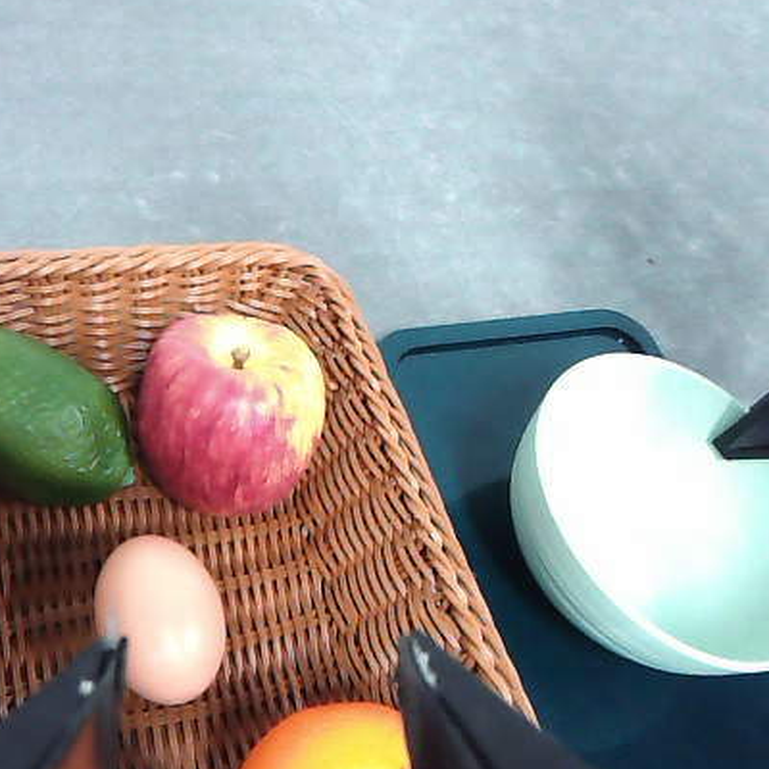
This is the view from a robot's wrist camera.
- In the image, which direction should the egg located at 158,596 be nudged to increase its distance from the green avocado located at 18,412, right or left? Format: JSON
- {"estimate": "right"}
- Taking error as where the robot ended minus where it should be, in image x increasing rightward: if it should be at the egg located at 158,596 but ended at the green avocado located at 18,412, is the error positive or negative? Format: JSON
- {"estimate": "negative"}
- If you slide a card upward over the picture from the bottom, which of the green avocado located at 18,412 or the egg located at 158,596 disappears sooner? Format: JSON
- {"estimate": "the egg"}
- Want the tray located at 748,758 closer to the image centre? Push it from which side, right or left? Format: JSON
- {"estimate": "right"}
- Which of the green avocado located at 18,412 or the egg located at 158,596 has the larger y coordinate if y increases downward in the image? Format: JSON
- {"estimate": "the egg"}
